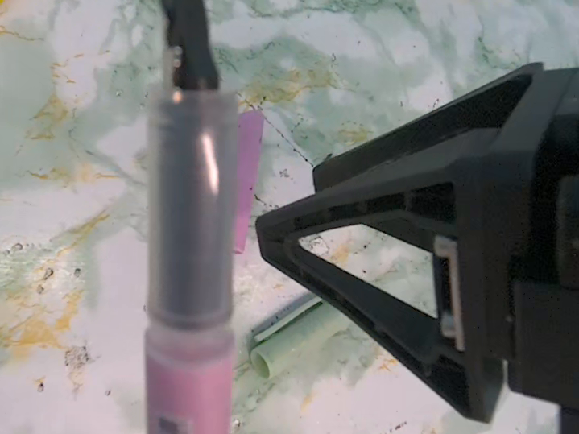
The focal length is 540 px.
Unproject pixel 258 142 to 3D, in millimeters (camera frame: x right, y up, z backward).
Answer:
(-15, 31, -240)

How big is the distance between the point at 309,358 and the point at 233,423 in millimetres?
47

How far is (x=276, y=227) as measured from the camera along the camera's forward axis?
0.562 ft

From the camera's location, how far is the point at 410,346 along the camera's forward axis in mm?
159

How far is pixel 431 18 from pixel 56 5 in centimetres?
21.3

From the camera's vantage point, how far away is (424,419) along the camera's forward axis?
0.973ft

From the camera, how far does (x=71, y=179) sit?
7.36 inches

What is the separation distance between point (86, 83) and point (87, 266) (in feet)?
0.21

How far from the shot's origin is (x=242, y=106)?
0.24m

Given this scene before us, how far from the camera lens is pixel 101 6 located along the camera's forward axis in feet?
0.66

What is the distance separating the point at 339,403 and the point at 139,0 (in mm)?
189

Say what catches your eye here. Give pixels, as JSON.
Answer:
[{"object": "pink pen", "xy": [191, 353]}]

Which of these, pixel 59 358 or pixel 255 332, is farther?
pixel 255 332

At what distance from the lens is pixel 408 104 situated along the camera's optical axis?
0.31 metres

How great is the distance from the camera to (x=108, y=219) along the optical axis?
0.642 feet

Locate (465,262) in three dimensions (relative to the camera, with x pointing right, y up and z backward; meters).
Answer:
(0.036, -0.009, -0.129)
